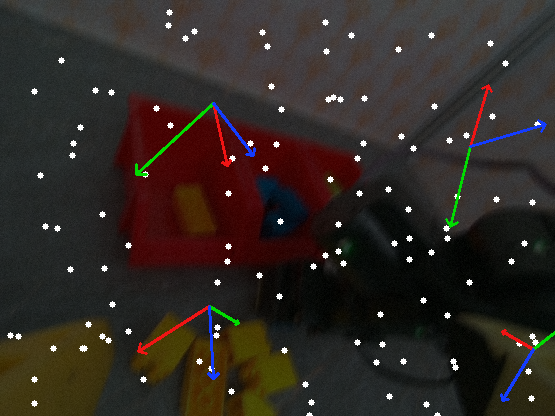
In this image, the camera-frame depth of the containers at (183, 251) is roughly 33 centimeters.
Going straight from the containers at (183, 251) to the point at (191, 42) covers 43 centimeters.
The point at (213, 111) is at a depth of 57 centimeters.
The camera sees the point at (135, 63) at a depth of 53 centimeters.
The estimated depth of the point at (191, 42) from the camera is 59 centimeters.
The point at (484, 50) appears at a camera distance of 78 centimeters.
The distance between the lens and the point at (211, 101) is 58 centimeters.
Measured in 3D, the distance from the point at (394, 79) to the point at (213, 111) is 46 centimeters.
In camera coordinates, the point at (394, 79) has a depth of 78 centimeters.
